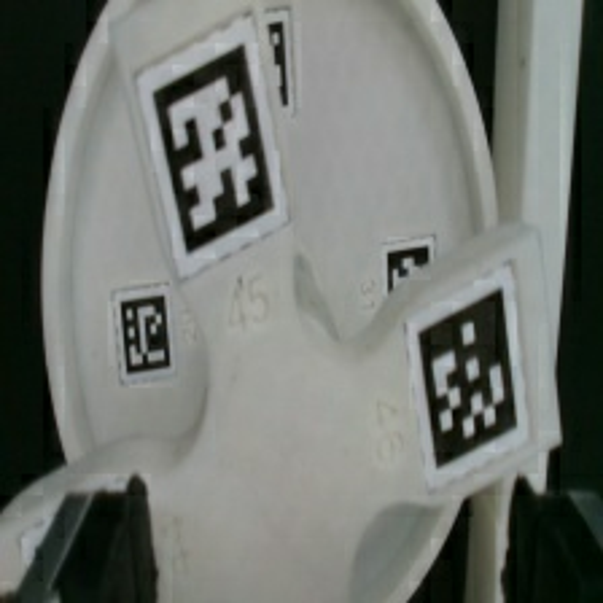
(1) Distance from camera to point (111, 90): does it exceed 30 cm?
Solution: no
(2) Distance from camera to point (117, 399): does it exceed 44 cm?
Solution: no
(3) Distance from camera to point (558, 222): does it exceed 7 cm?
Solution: yes
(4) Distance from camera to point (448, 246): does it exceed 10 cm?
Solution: yes
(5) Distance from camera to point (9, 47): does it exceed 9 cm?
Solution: yes
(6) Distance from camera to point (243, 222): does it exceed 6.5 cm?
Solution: yes
